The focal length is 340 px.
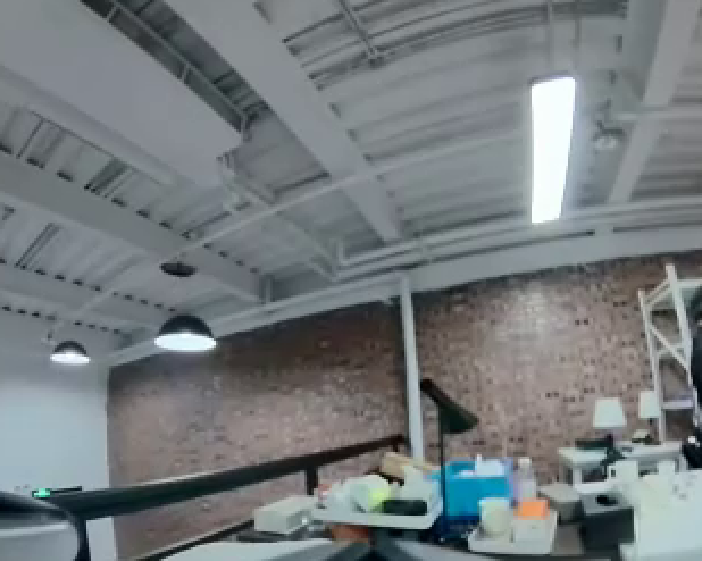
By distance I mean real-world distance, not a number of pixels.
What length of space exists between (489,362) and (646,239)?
188.4 cm

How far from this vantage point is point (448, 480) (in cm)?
103.1

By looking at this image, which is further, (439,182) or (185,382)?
(185,382)

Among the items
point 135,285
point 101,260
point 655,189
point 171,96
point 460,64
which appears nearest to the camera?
point 171,96

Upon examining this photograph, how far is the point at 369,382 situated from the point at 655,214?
119.36 inches

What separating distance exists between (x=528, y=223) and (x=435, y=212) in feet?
2.877

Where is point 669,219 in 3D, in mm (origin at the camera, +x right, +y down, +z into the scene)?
(2744, -725, 2413)

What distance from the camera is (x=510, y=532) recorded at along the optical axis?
0.727m

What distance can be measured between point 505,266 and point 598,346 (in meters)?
1.108

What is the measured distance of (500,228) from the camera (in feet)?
9.042

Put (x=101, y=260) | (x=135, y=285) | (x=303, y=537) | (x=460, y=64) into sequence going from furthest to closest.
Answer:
(x=135, y=285)
(x=101, y=260)
(x=460, y=64)
(x=303, y=537)

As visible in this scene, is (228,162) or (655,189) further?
(655,189)

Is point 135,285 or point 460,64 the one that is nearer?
point 460,64

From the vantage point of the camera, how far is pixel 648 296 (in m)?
2.380

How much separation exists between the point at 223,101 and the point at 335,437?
2.986 metres

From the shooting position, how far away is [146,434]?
4.585m

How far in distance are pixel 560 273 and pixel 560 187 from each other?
1.267m

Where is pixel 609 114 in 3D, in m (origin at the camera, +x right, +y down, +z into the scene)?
(1.374, -1.001, 1.610)

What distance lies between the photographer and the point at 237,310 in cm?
451.9

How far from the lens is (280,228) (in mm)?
2956

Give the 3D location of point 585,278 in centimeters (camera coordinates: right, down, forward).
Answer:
(208.7, -11.9, 275.7)

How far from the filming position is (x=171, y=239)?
10.273 ft

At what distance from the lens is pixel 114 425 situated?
16.666ft
